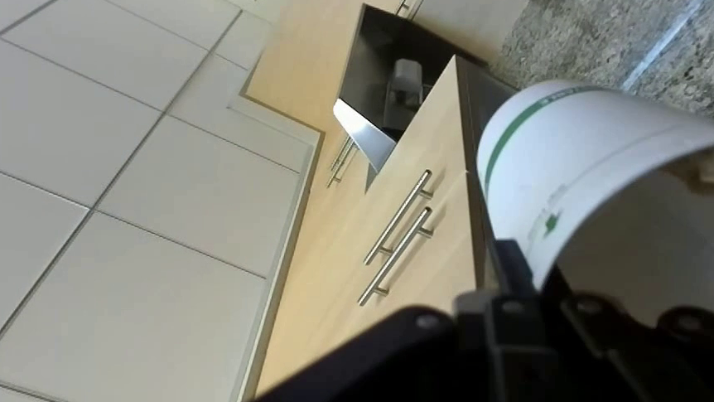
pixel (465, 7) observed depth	91.5 in
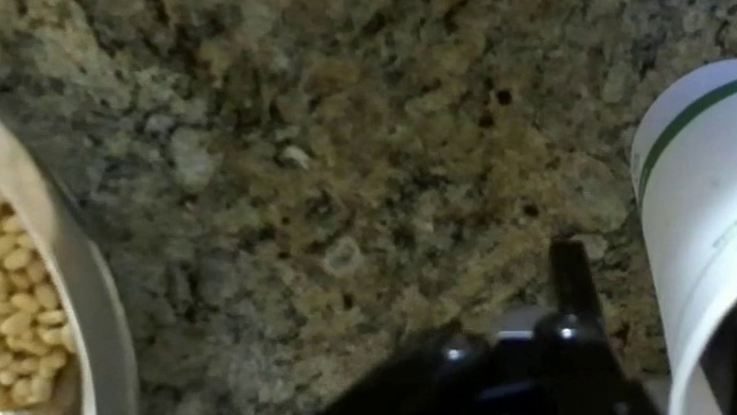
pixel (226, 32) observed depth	8.8 in
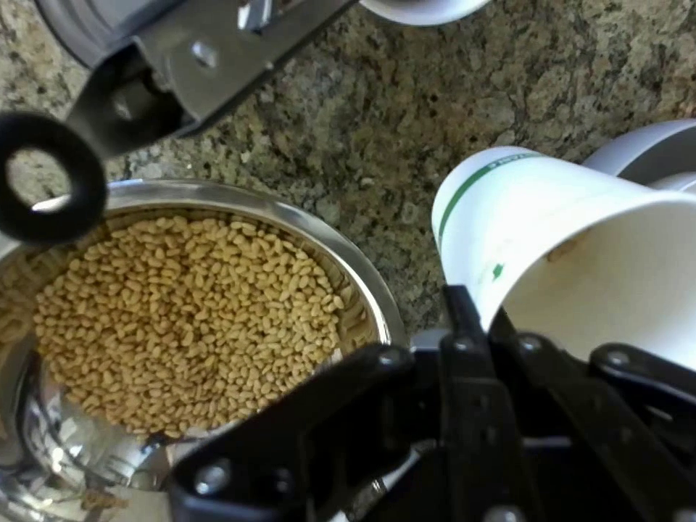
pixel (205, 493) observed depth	3.3 in
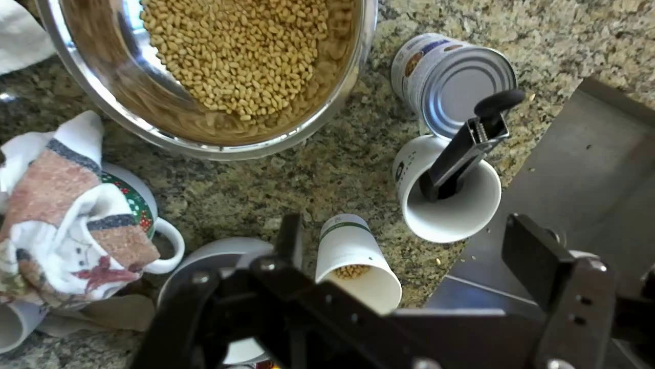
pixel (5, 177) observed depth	11.3 in
